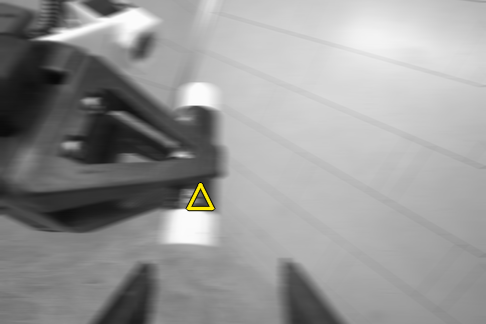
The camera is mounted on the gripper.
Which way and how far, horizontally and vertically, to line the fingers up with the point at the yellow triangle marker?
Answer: Left by 1 cm, then up by 2 cm.
